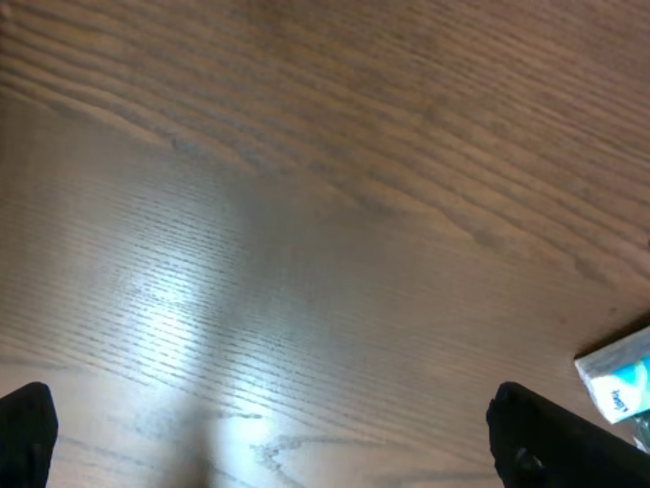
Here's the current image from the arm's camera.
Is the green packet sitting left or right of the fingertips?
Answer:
right
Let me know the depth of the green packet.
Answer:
326 mm
